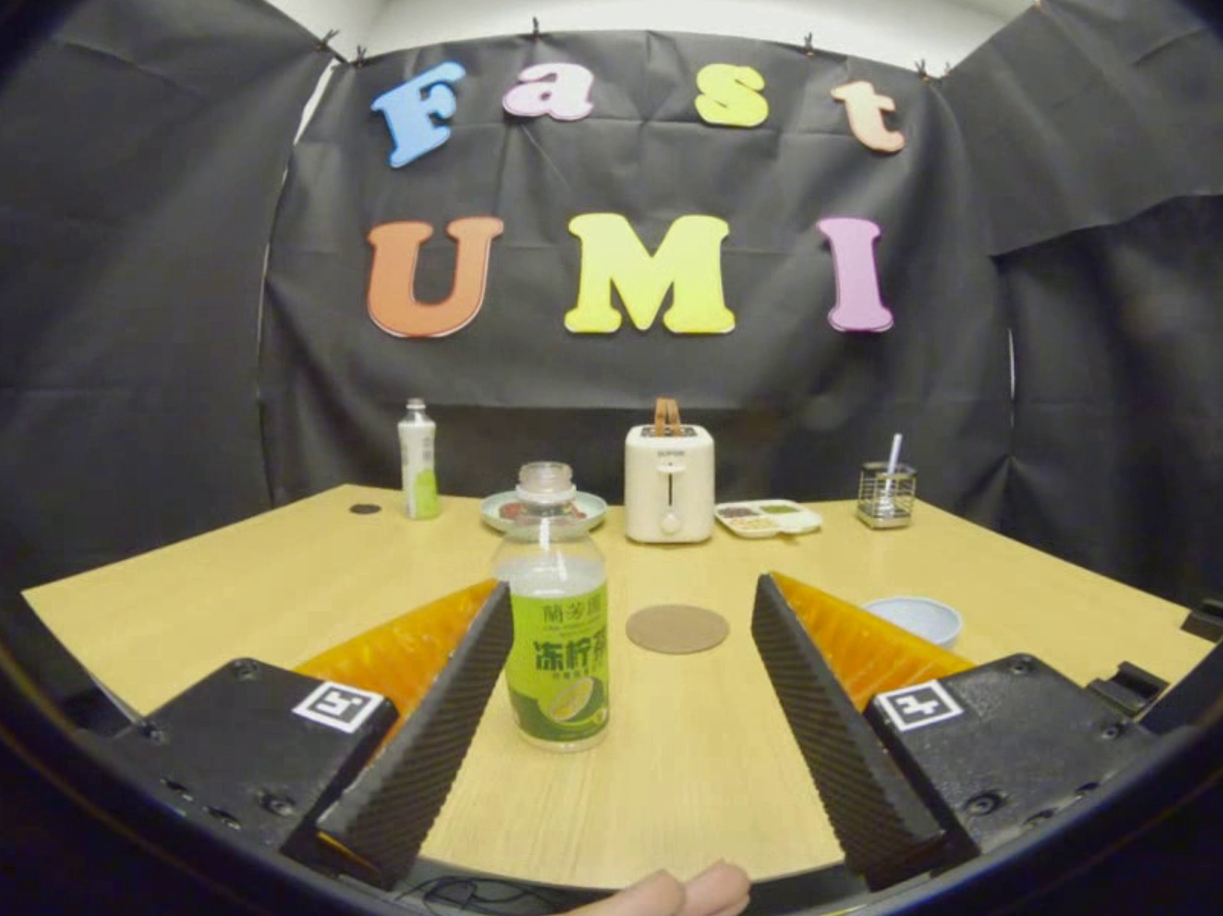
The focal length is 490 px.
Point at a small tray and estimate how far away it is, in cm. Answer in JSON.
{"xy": [769, 518], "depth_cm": 74.8}
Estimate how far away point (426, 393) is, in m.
0.964
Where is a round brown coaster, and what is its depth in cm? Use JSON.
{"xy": [677, 628], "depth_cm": 40.7}
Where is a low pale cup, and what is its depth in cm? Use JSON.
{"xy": [914, 619], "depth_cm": 24.0}
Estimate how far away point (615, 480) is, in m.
0.968
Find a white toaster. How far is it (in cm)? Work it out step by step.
Location: (668, 483)
Edges: (624, 482), (712, 482)
Apparent size = 712 − 624 = 88 px
Actual size ≈ 12.4 cm
Depth = focal length × actual size / apparent size = 490 × 12.4 / 88 = 69.0 cm
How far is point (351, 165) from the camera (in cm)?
96.8
